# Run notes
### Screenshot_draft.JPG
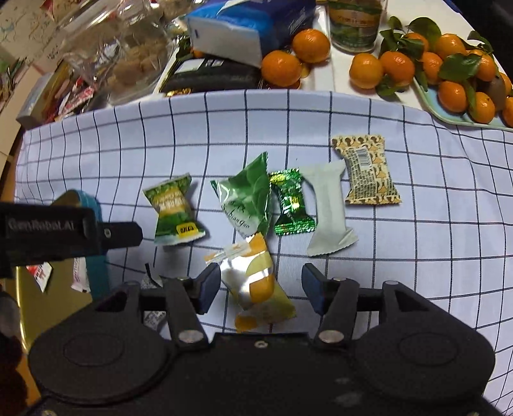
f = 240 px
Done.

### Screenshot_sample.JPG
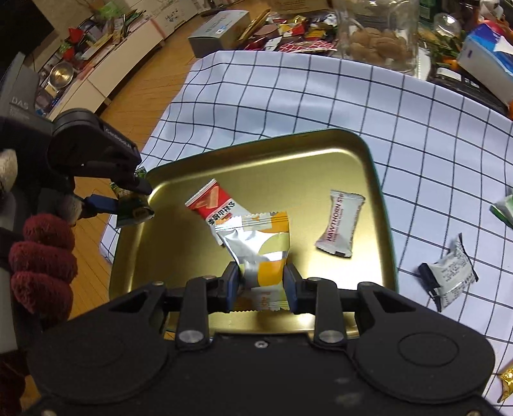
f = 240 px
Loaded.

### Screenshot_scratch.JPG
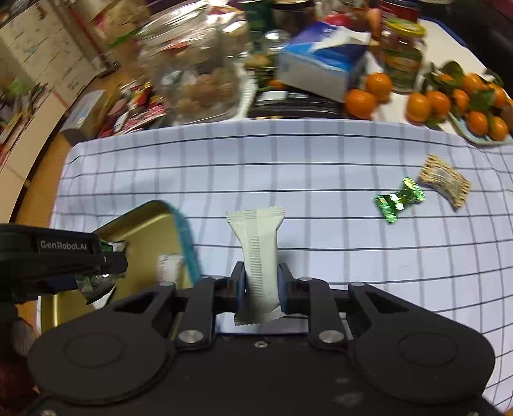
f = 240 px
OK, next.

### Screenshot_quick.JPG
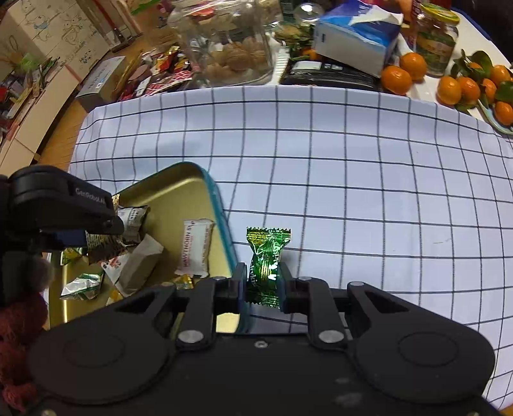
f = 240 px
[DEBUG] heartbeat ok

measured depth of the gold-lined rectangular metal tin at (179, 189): 0.293 metres
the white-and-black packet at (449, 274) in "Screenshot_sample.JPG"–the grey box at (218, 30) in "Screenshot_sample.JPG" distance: 0.504 metres
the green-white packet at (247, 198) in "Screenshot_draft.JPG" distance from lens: 0.190 metres
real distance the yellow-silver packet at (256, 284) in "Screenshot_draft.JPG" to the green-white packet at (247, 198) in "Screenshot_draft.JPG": 0.069 metres
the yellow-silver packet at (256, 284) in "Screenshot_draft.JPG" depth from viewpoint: 0.182 metres
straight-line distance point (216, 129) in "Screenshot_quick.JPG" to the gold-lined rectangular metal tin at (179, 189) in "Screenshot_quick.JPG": 0.090 metres
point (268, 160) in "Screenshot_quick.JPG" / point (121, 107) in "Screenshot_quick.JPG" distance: 0.258 metres
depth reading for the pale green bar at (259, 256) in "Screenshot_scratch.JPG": 0.142 metres
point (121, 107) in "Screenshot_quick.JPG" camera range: 0.309 metres
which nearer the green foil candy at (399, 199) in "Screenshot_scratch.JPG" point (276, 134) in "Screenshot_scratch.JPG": the green foil candy at (399, 199) in "Screenshot_scratch.JPG"
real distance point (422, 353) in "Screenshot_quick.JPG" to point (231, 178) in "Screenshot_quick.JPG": 0.264 metres
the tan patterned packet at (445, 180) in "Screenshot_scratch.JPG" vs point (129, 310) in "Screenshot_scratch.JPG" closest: point (129, 310) in "Screenshot_scratch.JPG"
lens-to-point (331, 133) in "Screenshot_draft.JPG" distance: 0.222 metres
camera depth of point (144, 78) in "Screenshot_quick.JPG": 0.380 metres
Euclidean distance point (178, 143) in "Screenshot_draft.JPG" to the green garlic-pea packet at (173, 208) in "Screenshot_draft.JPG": 0.082 metres
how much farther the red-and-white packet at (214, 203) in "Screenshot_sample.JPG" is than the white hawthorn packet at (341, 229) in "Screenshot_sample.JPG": 0.061 metres
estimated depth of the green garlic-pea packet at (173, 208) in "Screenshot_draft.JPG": 0.209 metres
